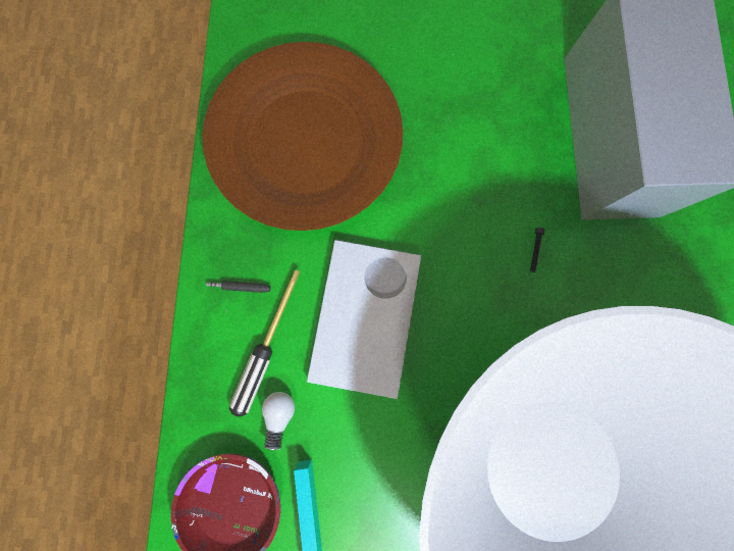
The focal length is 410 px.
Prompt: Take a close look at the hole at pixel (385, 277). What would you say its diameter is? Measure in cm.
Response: 3.6

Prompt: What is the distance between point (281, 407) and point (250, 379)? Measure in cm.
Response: 3.6

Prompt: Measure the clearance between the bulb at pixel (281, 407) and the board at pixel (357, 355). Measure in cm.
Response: 1.7

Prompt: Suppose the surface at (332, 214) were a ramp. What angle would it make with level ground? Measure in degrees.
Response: 24

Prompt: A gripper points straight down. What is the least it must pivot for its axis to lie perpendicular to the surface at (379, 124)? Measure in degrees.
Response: 24

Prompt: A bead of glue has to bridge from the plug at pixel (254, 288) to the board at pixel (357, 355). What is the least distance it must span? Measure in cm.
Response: 4.7

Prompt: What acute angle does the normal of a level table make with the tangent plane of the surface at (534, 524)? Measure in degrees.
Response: 90

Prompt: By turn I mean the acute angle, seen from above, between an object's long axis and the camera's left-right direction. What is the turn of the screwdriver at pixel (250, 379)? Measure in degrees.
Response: 68

